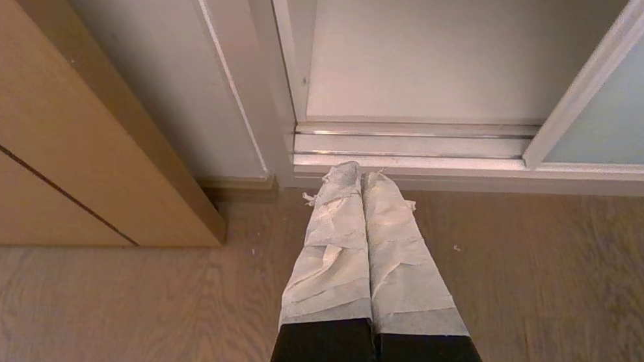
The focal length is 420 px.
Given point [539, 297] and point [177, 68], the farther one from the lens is point [539, 297].
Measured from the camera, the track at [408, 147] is 29.9 inches away.
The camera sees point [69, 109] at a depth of 15.5 inches.
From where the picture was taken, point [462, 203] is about 30.6 inches away.
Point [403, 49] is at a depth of 33.6 inches.
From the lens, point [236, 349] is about 26.8 inches away.
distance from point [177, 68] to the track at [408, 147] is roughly 16.4 inches
